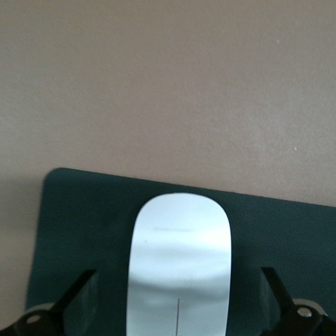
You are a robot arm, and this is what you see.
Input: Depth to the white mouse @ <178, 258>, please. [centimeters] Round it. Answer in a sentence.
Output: The depth is 16 cm.
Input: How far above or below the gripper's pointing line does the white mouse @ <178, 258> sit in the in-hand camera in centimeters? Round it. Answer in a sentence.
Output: Move 1 cm up.
